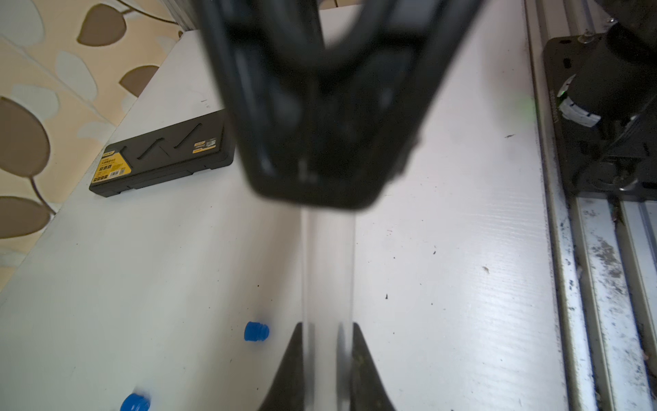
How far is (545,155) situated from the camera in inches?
9.08

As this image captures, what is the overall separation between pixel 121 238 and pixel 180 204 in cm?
10.1

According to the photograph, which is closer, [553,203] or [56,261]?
[553,203]

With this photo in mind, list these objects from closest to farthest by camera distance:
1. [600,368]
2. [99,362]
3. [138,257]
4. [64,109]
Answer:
1. [600,368]
2. [99,362]
3. [138,257]
4. [64,109]

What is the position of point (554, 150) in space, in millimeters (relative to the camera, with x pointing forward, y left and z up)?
(230, -228, 52)

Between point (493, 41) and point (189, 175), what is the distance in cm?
46.9

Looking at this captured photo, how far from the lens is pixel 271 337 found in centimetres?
22.5

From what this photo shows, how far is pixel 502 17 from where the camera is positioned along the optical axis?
323 millimetres

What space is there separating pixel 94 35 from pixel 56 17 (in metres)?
0.052

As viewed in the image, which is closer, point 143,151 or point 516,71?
point 516,71

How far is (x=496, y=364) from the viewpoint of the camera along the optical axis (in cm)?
17.7

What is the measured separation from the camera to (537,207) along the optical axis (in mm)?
214

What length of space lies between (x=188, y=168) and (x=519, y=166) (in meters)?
0.417

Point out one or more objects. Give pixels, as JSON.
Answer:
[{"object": "clear test tube", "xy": [327, 270]}]

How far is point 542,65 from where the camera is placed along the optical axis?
27.4 centimetres

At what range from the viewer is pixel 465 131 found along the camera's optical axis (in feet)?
0.869

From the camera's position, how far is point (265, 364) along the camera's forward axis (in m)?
0.217

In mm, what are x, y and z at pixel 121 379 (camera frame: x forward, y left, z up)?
(246, 222, -176)
